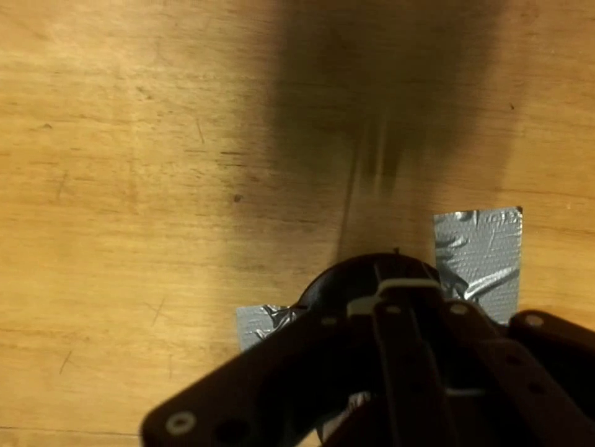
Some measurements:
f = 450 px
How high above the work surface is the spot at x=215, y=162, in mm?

0 mm

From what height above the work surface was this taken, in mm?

235 mm

